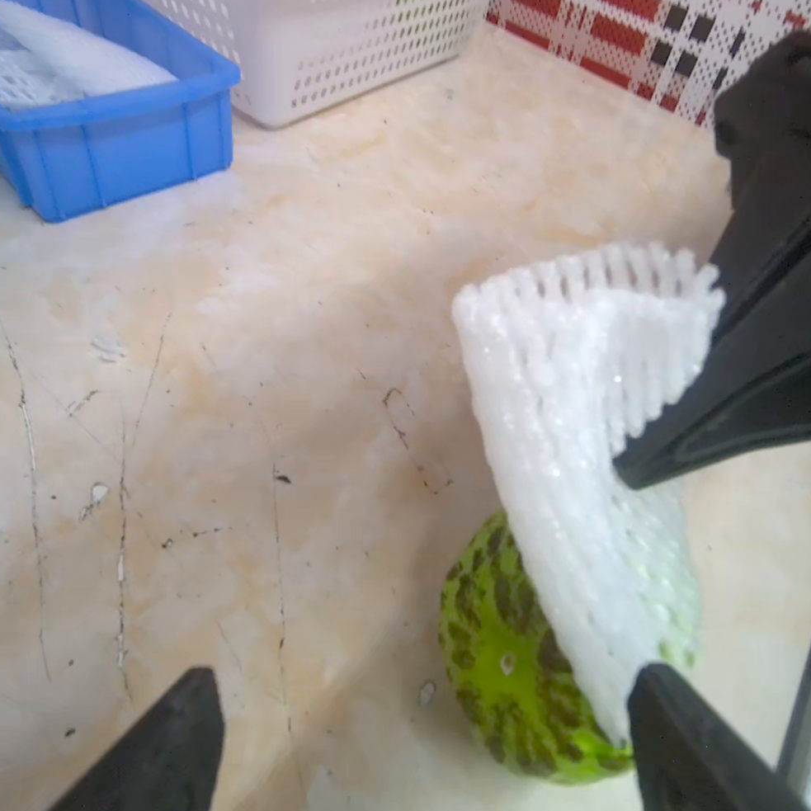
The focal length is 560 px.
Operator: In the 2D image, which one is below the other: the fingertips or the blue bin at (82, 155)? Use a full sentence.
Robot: In the 2D image, the fingertips are below the blue bin at (82, 155).
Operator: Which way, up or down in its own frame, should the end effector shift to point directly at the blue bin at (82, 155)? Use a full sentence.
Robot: In gripper coordinates, the vertical direction toward the blue bin at (82, 155) is up.
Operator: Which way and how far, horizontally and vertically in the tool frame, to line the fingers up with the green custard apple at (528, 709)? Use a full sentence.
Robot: The in-plane displacement from the gripper axis to the green custard apple at (528, 709) amounts to 27 mm to the right and 49 mm down.
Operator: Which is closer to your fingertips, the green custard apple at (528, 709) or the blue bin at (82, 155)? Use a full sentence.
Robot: Between the green custard apple at (528, 709) and the blue bin at (82, 155), the closer to the fingers is the green custard apple.
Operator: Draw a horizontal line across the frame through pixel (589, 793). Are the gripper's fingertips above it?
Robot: Yes.
